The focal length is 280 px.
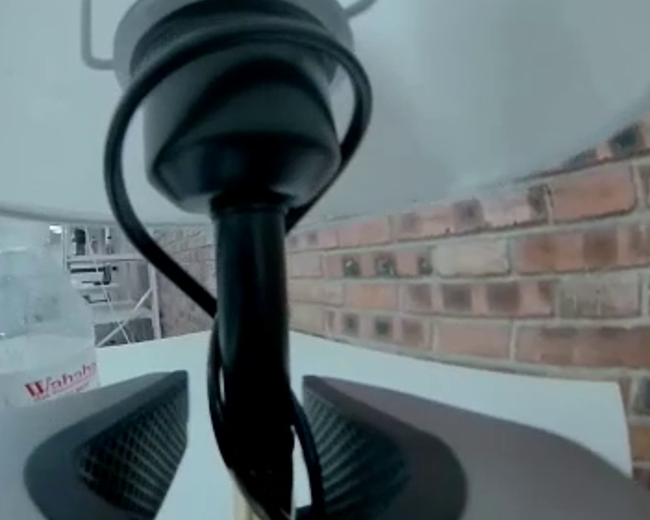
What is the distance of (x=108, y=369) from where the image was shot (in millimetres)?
400

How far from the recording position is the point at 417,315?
49.3 centimetres

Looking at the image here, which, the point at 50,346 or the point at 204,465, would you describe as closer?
the point at 50,346

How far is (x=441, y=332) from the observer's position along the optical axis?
463 mm

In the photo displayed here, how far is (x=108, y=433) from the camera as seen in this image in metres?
0.052

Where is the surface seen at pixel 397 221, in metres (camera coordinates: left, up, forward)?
(-0.129, 0.067, 0.507)

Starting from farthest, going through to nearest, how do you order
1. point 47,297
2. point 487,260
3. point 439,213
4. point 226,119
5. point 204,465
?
point 439,213 → point 487,260 → point 204,465 → point 47,297 → point 226,119

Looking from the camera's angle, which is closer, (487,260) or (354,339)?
(487,260)

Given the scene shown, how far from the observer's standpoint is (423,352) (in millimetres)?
485

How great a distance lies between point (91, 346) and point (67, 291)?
29 millimetres

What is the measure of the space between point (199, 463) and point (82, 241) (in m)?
1.941

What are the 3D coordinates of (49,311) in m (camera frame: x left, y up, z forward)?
(0.109, -0.024, 0.077)

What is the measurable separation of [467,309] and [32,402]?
0.495m

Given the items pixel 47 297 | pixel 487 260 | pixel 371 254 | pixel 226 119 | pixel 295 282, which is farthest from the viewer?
pixel 295 282

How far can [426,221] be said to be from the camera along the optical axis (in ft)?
1.543

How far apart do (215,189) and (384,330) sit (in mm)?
517

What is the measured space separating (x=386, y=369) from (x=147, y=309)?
5.955ft

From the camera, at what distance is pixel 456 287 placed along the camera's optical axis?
1.462 feet

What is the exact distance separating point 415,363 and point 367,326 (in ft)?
0.399

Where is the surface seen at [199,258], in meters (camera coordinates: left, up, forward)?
(0.549, 0.003, 1.143)

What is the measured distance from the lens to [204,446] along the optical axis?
0.810 ft

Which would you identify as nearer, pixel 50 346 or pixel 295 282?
pixel 50 346

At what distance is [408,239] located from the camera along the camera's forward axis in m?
0.497
